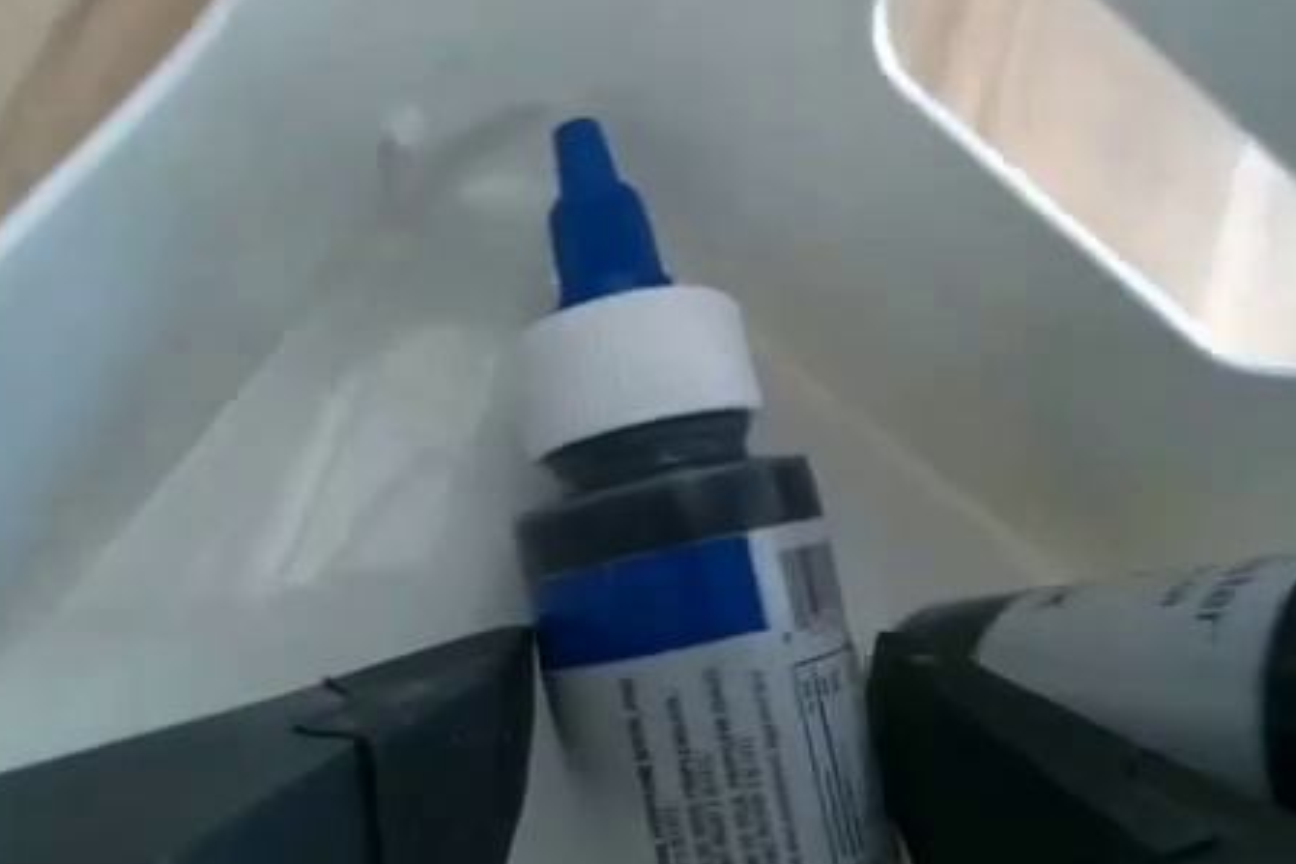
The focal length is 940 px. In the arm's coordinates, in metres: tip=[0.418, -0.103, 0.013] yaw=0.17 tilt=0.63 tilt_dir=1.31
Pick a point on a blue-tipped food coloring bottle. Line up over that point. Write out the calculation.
Blue-tipped food coloring bottle: at (682, 665)
Where the gripper would land: (716, 665)
Error right in the image ≈ -0.010 m
Error up in the image ≈ 0.000 m
Image right, in the arm's axes = (cos(yaw), sin(yaw)) = (cos(0.17), sin(0.17)) = (0.986, 0.169)
Image up, in the arm's axes = (-sin(yaw), cos(yaw)) = (-0.169, 0.986)
Move = error right × image right + error up × image up = -0.010 × (0.986, 0.169) + 0.000 × (-0.169, 0.986) = (-0.010, -0.002) m
Goal = tip + move = (0.418, -0.103) + (-0.010, -0.002) = (0.408, -0.105) m
Distance to move = √((-0.010)² + (-0.002)²) = 0.010 m
Already lined up (within 0.02 m)? 0.010 < 0.02, so yes
